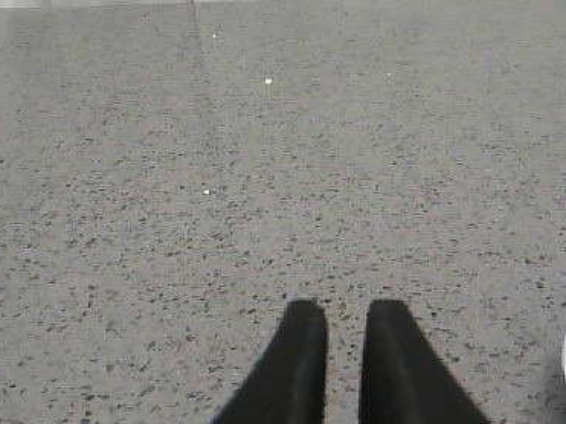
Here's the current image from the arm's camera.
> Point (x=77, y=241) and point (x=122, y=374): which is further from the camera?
point (x=77, y=241)
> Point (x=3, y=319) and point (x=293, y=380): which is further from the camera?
point (x=3, y=319)
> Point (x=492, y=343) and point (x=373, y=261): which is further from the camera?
point (x=373, y=261)
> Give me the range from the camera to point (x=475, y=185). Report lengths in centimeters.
31.1cm
